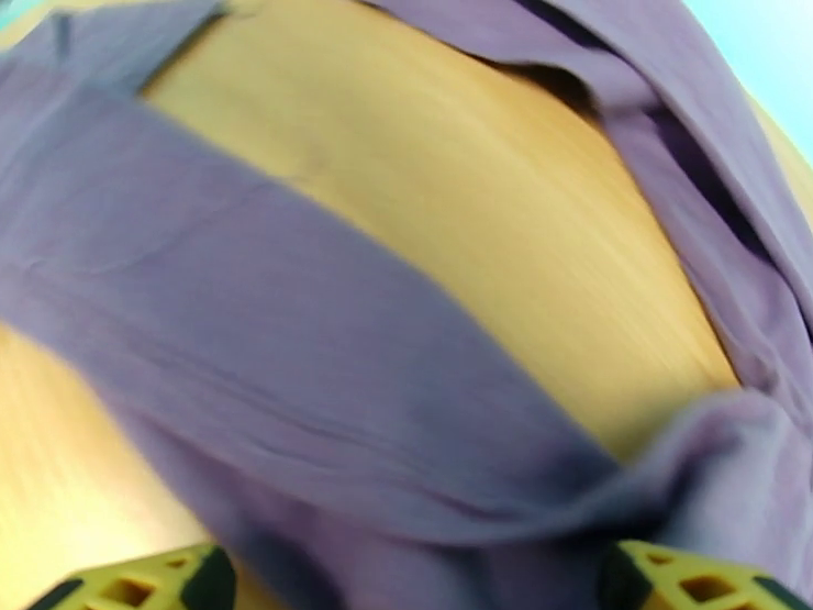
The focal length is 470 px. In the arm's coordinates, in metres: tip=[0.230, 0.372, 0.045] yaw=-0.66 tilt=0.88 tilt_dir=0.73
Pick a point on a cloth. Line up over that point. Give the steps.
Cloth: at (297, 374)
Spot straight below the gripper: (405, 565)
Offset right in the picture ≈ -0.030 m
Offset up in the picture ≈ 0.052 m
Picture right, in the arm's axes = (cos(yaw), sin(yaw)) = (cos(-0.66), sin(-0.66)) = (0.790, -0.613)
Picture up, in the arm's axes = (-sin(yaw), cos(yaw)) = (0.613, 0.790)
Move = offset right × picture right + offset up × picture up = -0.030 × (0.790, -0.613) + 0.052 × (0.613, 0.790) = (0.008, 0.059) m
Goal = tip + move = (0.230, 0.372) + (0.008, 0.059) = (0.238, 0.431) m
Length of the move = √(0.008² + 0.059²) = 0.060 m
Lined up already (within 0.02 m)? 0.060 ≥ 0.02, so no
